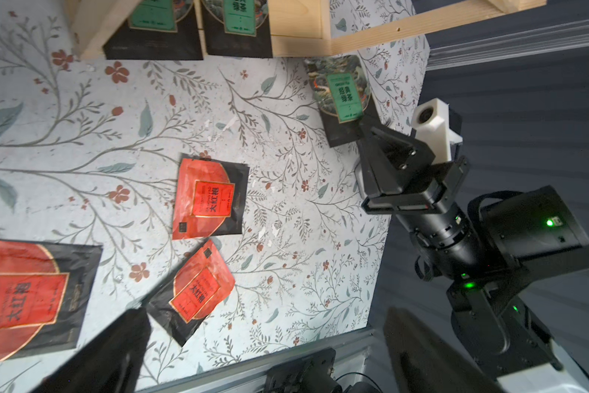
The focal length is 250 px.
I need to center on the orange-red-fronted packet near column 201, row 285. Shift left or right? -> Left
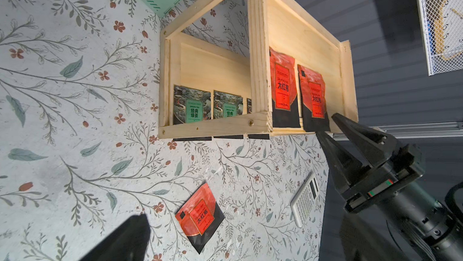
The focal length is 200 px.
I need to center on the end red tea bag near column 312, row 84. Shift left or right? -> Right
